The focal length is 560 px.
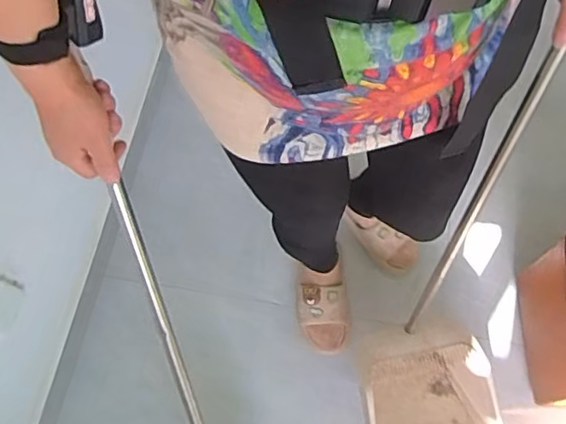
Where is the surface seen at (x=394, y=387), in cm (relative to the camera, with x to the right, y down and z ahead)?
(21.9, 34.4, 107.0)

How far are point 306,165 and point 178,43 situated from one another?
0.194 metres

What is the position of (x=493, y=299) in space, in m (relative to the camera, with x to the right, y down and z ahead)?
(0.494, 0.207, 1.271)

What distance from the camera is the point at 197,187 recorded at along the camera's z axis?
1311 millimetres

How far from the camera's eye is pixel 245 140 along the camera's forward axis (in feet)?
1.983

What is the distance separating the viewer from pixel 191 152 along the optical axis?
1317 mm

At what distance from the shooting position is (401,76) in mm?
426

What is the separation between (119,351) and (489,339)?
2.777 feet

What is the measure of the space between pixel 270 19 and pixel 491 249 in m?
1.122

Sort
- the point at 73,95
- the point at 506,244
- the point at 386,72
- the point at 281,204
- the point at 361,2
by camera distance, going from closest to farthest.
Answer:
the point at 361,2, the point at 386,72, the point at 73,95, the point at 281,204, the point at 506,244

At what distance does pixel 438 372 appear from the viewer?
1102 millimetres

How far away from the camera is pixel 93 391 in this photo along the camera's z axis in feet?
4.164

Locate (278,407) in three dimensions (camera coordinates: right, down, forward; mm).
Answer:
(-8, 444, 1264)

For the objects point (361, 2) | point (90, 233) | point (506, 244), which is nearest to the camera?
point (361, 2)

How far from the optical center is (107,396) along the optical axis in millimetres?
1273

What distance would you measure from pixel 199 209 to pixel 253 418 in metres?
0.486

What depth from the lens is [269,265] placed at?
4.372ft

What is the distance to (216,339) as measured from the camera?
4.142 ft

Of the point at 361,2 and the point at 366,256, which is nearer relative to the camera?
the point at 361,2

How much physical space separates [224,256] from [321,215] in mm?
574

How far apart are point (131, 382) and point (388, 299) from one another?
62.0 centimetres

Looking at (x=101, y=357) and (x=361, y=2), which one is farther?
(x=101, y=357)

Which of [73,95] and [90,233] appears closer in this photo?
[73,95]
